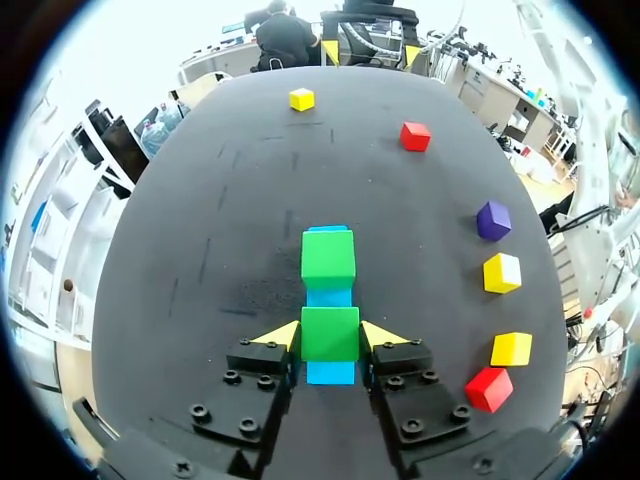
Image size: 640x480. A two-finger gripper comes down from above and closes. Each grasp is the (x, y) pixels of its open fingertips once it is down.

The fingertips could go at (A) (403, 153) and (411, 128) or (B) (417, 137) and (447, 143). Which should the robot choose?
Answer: A

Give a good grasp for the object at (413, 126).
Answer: [[391, 127], [430, 158]]

